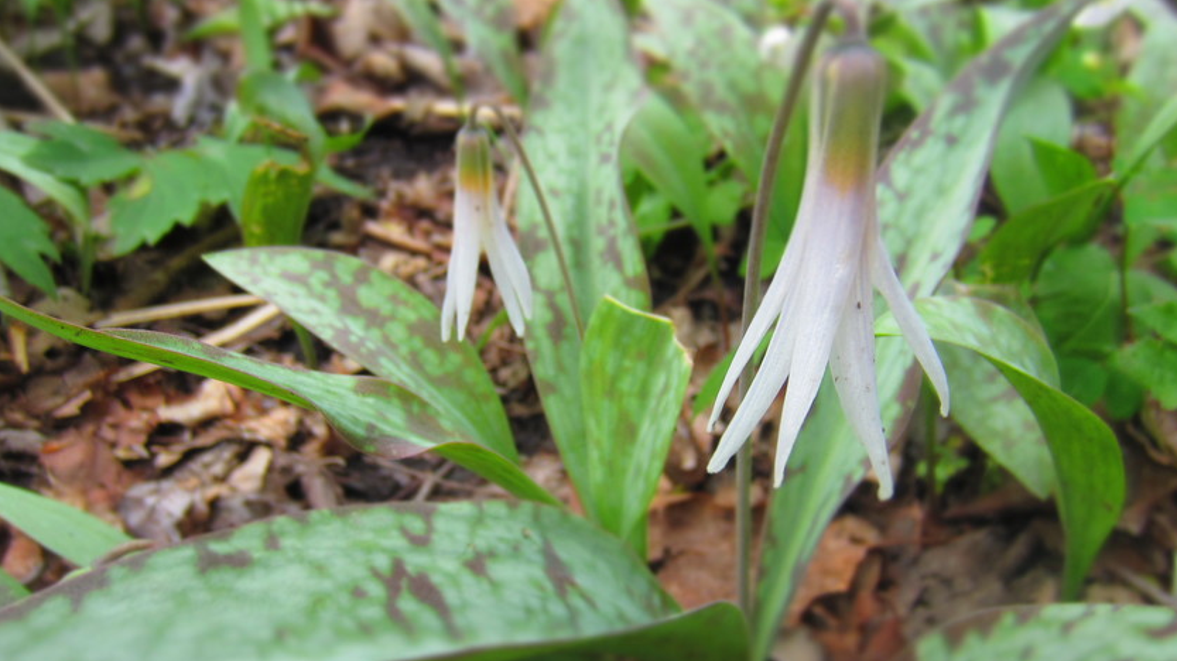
What's the distance from my viewpoint to the white petal at [818, 318]?
A: 99 mm B: 231 mm C: 151 mm
Answer: C
the depth at the nodding white flower at [832, 280]?
A: 32 mm B: 15 mm C: 151 mm D: 69 mm
Answer: C
How far is it from the broad lance-shaped leaf at [923, 260] over to the white petal at [818, 318]?
A: 32 mm B: 61 mm C: 120 mm
Answer: B
